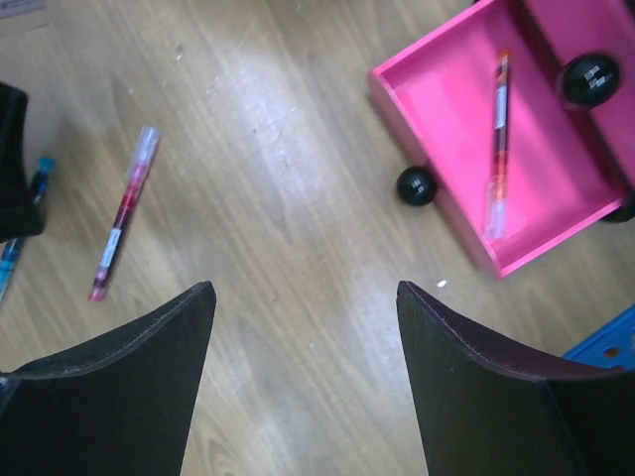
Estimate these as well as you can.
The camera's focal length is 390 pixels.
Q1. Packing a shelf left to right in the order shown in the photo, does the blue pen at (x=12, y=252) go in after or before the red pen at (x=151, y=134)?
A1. before

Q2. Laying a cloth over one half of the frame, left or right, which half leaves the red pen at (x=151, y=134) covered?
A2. left

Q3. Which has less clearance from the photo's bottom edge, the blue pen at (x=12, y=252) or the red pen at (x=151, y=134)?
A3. the blue pen

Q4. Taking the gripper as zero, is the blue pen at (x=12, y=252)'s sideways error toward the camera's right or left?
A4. left

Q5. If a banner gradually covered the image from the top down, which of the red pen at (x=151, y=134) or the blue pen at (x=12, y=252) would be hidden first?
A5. the red pen

